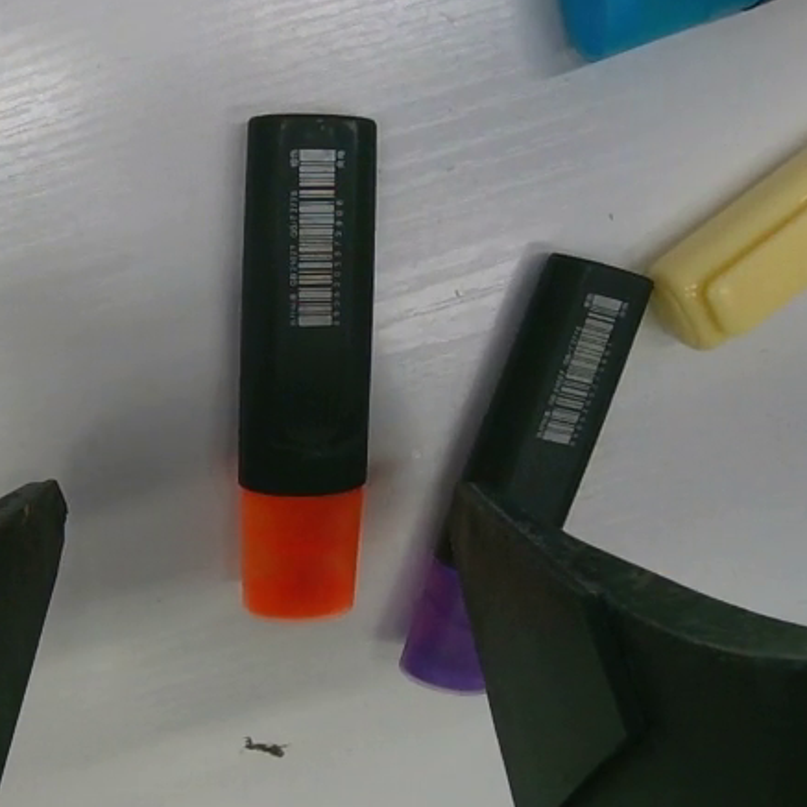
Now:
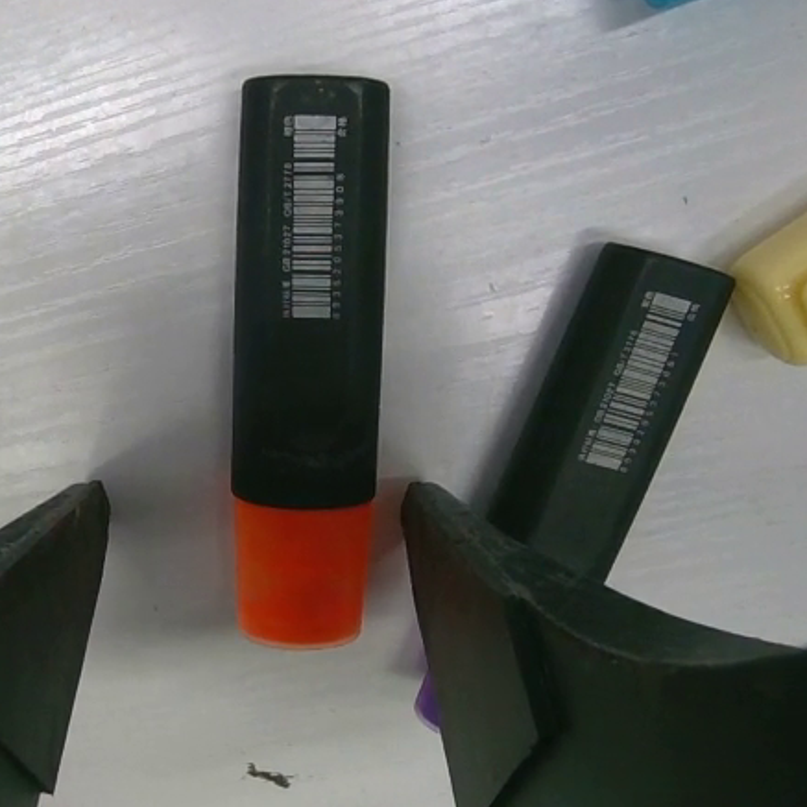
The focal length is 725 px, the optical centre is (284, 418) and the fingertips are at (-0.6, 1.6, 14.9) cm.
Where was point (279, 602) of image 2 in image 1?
[279, 581]
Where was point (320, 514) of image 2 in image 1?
[321, 498]
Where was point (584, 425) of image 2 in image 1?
[540, 408]
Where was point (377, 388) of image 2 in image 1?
[368, 385]
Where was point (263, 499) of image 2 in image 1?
[267, 488]
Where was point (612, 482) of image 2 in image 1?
[563, 455]
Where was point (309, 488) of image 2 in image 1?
[311, 476]
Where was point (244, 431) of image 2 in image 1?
[252, 427]
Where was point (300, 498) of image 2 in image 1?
[303, 485]
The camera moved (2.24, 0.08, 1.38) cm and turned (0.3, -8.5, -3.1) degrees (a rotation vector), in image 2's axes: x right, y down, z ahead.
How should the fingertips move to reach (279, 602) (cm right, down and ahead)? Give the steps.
Same point in image 1: (279, 581)
Lens distortion: small
Corrected for the turn = (279, 581) rotated by (-0.3, 8.5, 3.1) degrees = (378, 589)
Parallax in x = 378 - 279 = 99 px
Pixels from centre = 378 - 284 = 94 px
Depth = (focal length * move right - pixels from centre * move ahead) / parallax = (725 * 2.24 - 94 * 1.38) / 99 = (1624 - 129.72) / 99 = 1494.28 / 99 = 15.1 cm
Right of the camera = (x - centre x) * depth / focal length = (279 - 284) * 15.1 / 725 = -0.1 cm
Down from the camera = (y - centre y) * depth / focal length = (602 - 418) * 15.1 / 725 = 3.8 cm
From the fingertips = (right, down, depth) - fingertips = (-0.1, 3.8, 15.1) - (-0.6, 1.6, 14.9) = (0.5, 2.2, 0.2) cm
Between the fingers? maybe
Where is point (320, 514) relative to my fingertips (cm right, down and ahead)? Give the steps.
Same point in image 1: (321, 498)
Lens distortion: small
Corrected for the turn = (321, 498) rotated by (-0.3, 8.5, 3.1) degrees = (426, 508)
Parallax in x = 426 - 320 = 106 px
Pixels from centre = 426 - 284 = 142 px
Depth = (focal length * move right - pixels from centre * move ahead) / parallax = (725 * 2.24 - 142 * 1.38) / 106 = (1624 - 195.96) / 106 = 1428.04 / 106 = 13.5 cm
Right of the camera = (x - centre x) * depth / focal length = (320 - 284) * 13.5 / 725 = 0.7 cm
Down from the camera = (y - centre y) * depth / focal length = (514 - 418) * 13.5 / 725 = 1.8 cm
From the fingertips = (right, down, depth) - fingertips = (0.7, 1.8, 13.5) - (-0.6, 1.6, 14.9) = (1.3, 0.2, -1.4) cm
Between the fingers? maybe
